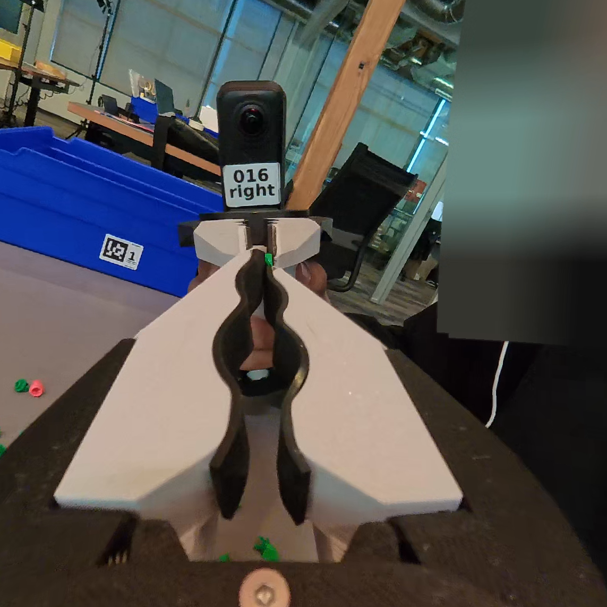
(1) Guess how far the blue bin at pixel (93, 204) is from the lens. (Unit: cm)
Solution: 41.8
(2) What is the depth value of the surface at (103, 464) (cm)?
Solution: 6.7
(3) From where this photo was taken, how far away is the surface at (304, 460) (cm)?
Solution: 7.1
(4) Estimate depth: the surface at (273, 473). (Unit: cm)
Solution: 29.1
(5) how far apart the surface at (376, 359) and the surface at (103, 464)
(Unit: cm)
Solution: 5.6
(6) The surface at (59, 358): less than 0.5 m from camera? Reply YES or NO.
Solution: YES
